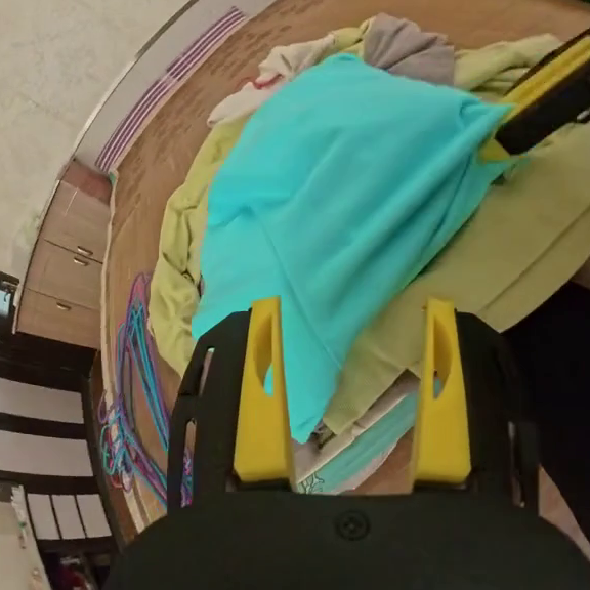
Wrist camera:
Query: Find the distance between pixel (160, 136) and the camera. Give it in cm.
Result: I'd estimate 138.9 cm.
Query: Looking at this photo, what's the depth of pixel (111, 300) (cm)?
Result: That's 100.9 cm.
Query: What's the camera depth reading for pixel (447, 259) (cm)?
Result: It's about 21.4 cm away.
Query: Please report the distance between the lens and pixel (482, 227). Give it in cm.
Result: I'd estimate 20.4 cm.
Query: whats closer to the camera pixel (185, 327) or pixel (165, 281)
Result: That would be pixel (185, 327).
